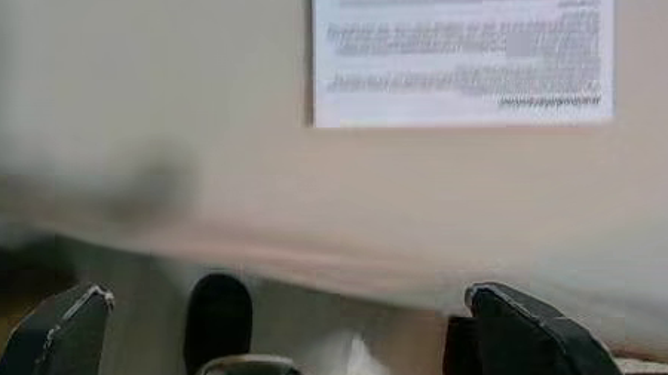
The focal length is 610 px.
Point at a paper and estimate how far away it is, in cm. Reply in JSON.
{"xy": [463, 2], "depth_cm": 20.2}
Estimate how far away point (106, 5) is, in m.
0.20
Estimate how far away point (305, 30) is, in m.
0.20
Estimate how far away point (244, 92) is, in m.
0.20
